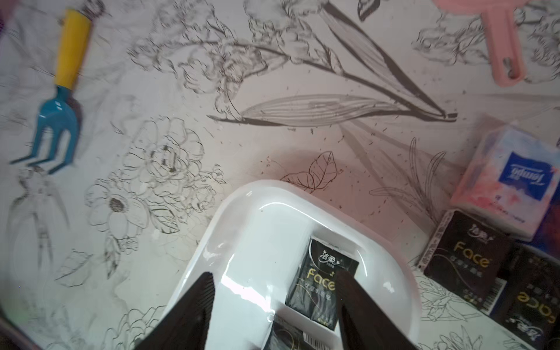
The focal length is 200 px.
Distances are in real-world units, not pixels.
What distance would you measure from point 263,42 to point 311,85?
0.083m

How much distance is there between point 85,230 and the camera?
0.253m

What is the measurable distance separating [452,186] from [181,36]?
0.364 meters

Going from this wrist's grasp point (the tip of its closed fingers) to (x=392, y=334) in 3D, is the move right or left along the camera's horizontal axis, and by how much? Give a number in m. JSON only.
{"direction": "right", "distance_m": 0.035}

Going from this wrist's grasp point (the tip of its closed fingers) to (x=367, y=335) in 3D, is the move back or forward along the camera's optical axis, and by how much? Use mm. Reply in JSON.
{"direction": "back", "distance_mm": 28}

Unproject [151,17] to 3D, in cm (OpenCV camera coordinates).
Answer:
(-17.7, -20.4, 27.9)

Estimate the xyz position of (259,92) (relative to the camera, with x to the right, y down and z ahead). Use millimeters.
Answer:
(-20, -90, 240)

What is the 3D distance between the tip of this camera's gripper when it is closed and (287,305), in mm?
113

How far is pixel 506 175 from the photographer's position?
0.546 ft

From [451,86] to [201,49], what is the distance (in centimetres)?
29.8

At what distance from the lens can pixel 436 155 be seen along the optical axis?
0.202 metres

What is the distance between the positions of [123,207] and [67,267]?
10.3 cm

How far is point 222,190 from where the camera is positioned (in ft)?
0.761

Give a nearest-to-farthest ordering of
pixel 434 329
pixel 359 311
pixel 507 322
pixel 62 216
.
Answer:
pixel 359 311
pixel 507 322
pixel 434 329
pixel 62 216

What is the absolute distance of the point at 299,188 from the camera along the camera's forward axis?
0.206 m

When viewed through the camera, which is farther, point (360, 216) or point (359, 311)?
point (360, 216)

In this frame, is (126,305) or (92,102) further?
(92,102)

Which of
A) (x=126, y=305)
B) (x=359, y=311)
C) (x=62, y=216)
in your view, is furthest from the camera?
(x=62, y=216)

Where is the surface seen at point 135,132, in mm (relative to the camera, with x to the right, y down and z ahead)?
(-184, -48, 259)

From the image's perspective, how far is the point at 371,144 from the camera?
8.40 inches

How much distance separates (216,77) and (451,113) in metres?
0.269

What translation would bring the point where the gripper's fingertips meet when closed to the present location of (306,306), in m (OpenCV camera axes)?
(0.028, 0.065, 0.085)

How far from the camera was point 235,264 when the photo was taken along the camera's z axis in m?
0.217

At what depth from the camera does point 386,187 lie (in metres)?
0.206

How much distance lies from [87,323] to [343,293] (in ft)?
1.054

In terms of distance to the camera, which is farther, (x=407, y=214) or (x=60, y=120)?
(x=60, y=120)

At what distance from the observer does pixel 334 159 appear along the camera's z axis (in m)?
0.217
